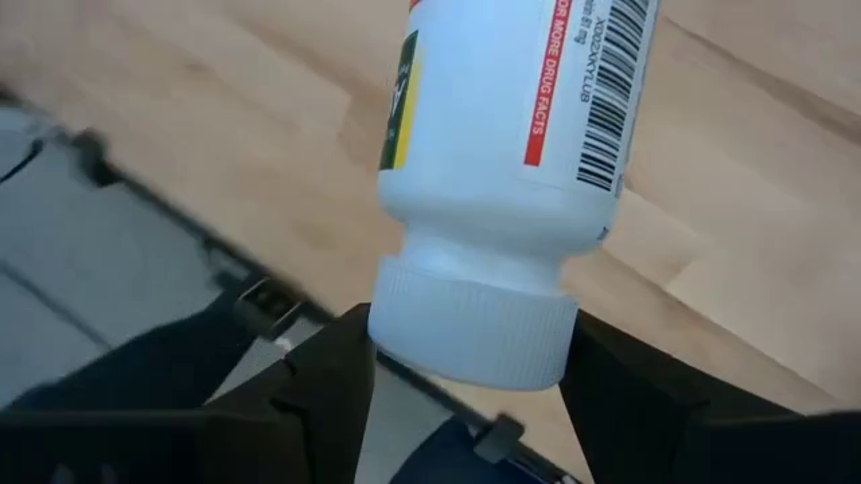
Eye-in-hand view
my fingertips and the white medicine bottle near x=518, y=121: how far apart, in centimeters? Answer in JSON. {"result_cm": 5.1}
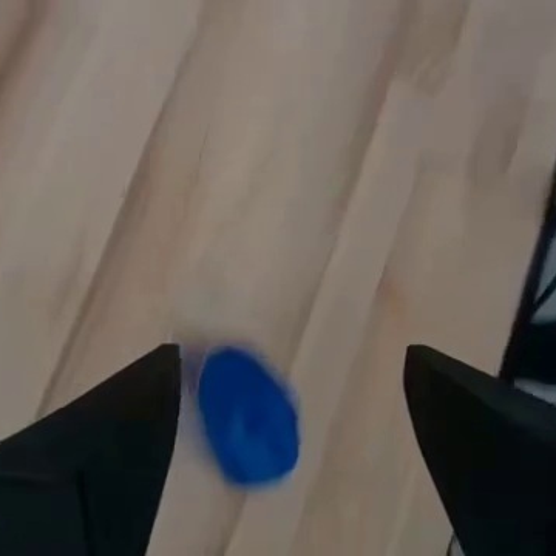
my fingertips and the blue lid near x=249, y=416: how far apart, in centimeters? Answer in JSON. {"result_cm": 10.8}
